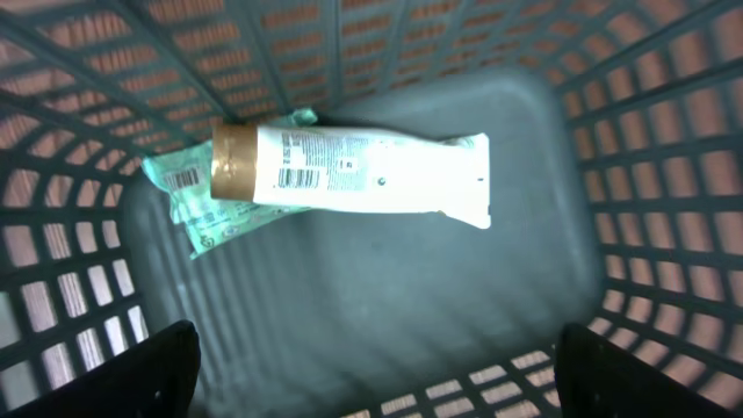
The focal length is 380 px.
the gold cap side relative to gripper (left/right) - left
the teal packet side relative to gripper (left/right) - left
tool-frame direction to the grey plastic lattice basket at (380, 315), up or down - down
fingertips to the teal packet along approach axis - 16.0 centimeters
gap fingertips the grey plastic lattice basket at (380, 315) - 21.8 centimeters
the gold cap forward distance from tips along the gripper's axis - 14.6 centimeters
